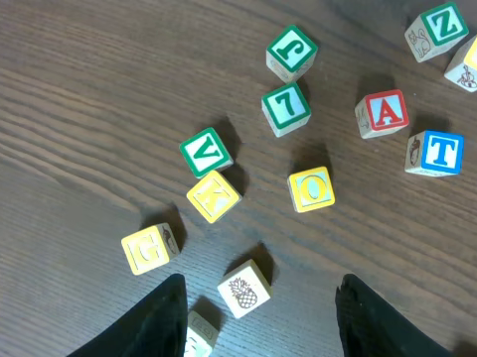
The true width of the pineapple block at column 244, row 291 is 1.3 inches.
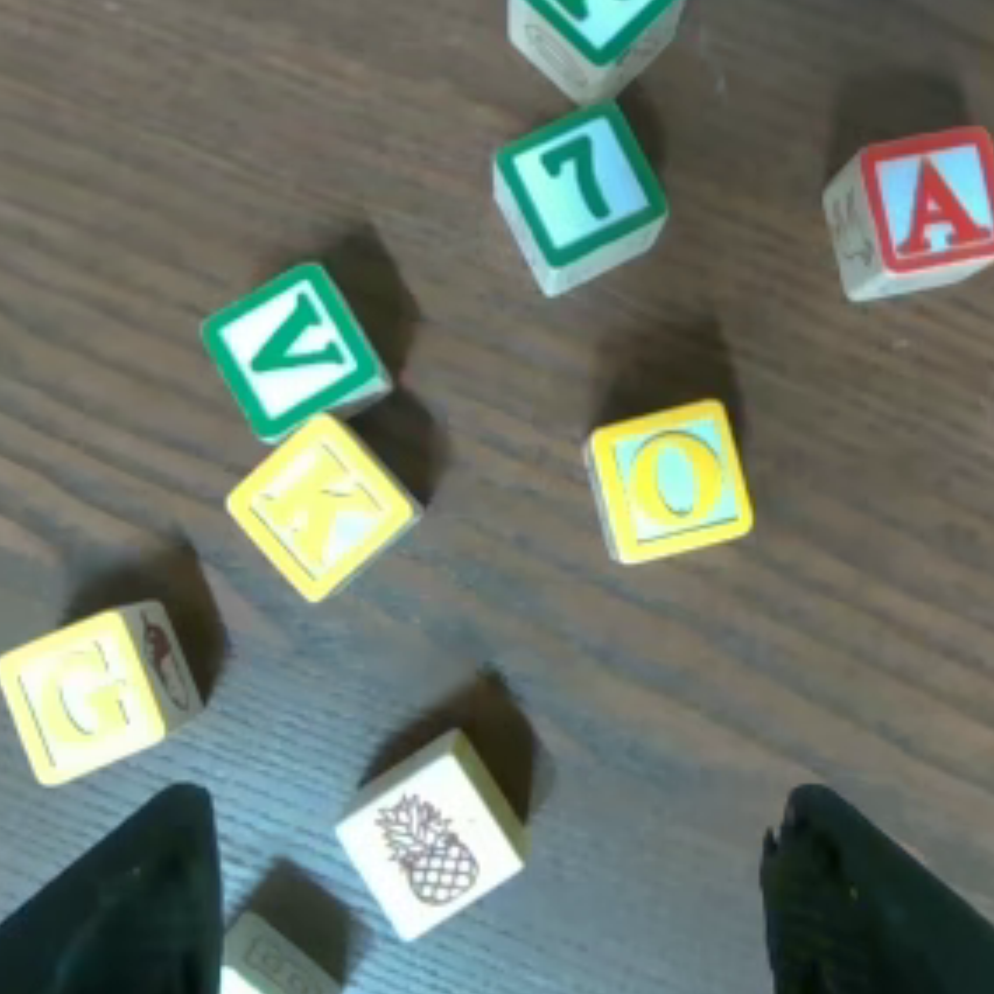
The true width of the plain yellowish cube at column 99, row 687 is 1.5 inches.
